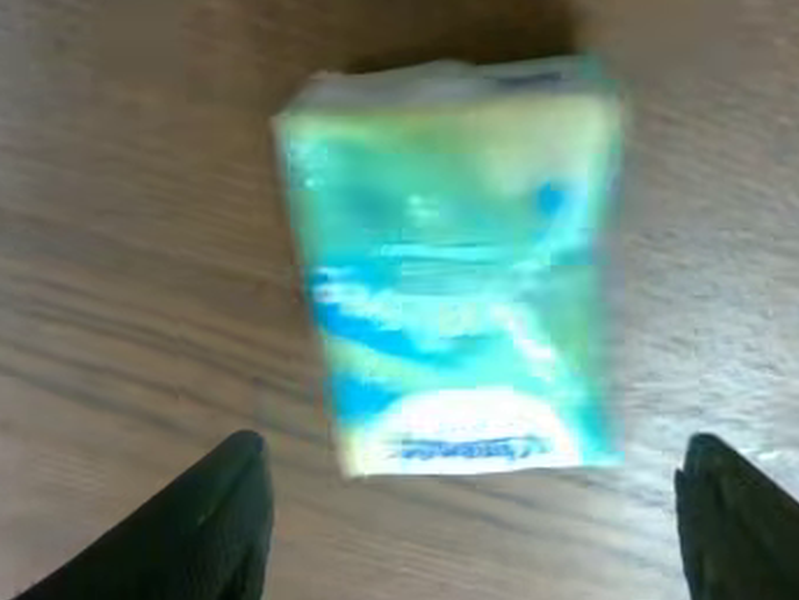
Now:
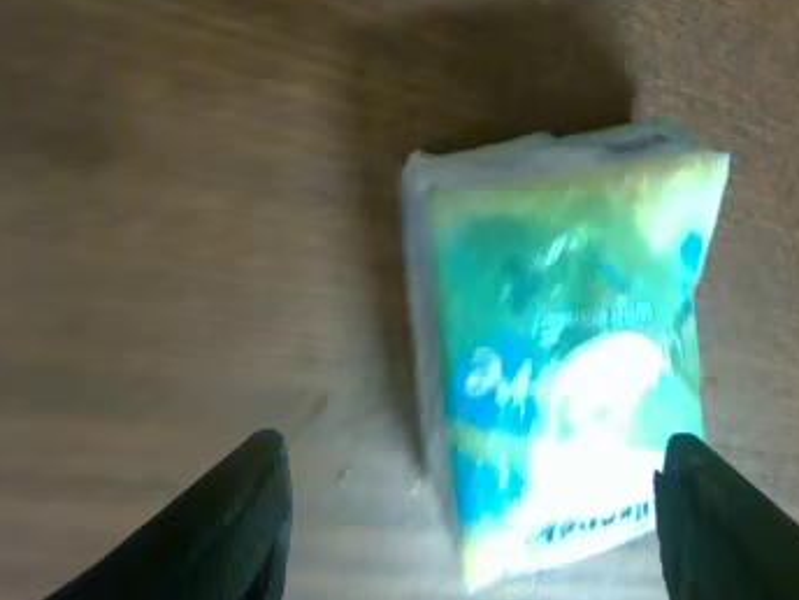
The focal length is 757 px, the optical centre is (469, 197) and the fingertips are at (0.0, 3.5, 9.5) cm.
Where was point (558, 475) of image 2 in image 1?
[425, 393]
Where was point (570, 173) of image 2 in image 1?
[420, 107]
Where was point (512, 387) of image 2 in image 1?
[375, 305]
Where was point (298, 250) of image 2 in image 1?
[231, 147]
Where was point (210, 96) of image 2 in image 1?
[146, 7]
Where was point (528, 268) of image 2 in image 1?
[385, 196]
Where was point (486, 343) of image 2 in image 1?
[352, 262]
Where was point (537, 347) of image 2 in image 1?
[399, 272]
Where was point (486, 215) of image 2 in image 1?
[343, 142]
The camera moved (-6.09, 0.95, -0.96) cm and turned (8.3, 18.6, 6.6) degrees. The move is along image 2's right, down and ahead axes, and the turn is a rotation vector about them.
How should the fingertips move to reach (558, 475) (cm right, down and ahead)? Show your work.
Same point in image 1: (425, 393)
Lens distortion: small
Without the rotation = (425, 393) rotated by (-8.3, -18.6, -6.6) degrees = (189, 555)
Shift in x = 189 − 558 = -369 px
Pixels from centre = 189 − 469 = -280 px
Depth = (focal length × move right − pixels from centre × move ahead) / shift = (757 × (-6.09) − (-280) × (-0.96)) / (-369) = (-4610.13 − 268.8) / (-369) = -4878.93 / (-369) = 13.2 cm
Right of the camera = (x − centre x) × depth / focal length = (558 − 469) × 13.2 / 757 = 1.6 cm
Down from the camera = (y − centre y) × depth / focal length = (475 − 197) × 13.2 / 757 = 4.8 cm
From the fingertips = (right, down, depth) − fingertips = (1.6, 4.8, 13.2) − (0.0, 3.5, 9.5) = (1.6, 1.3, 3.7) cm
If I closed now, would that point be between the fingertips? no
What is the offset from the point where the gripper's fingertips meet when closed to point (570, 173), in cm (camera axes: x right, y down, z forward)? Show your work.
Same point in image 1: (420, 107)
Lens distortion: small
Without the rotation = (420, 107) rotated by (-8.3, -18.6, -6.6) degrees = (155, 237)
Shift in x = 155 − 570 = -415 px
Pixels from centre = 155 − 469 = -314 px
Depth = (focal length × move right − pixels from centre × move ahead) / shift = (757 × (-6.09) − (-314) × (-0.96)) / (-415) = (-4610.13 − 301.44) / (-415) = -4911.57 / (-415) = 11.8 cm
Right of the camera = (x − centre x) × depth / focal length = (570 − 469) × 11.8 / 757 = 1.6 cm
Down from the camera = (y − centre y) × depth / focal length = (173 − 197) × 11.8 / 757 = -0.4 cm
From the fingertips = (right, down, depth) − fingertips = (1.6, -0.4, 11.8) − (0.0, 3.5, 9.5) = (1.6, -3.9, 2.3) cm
If I closed now, would that point be between the fingertips? no
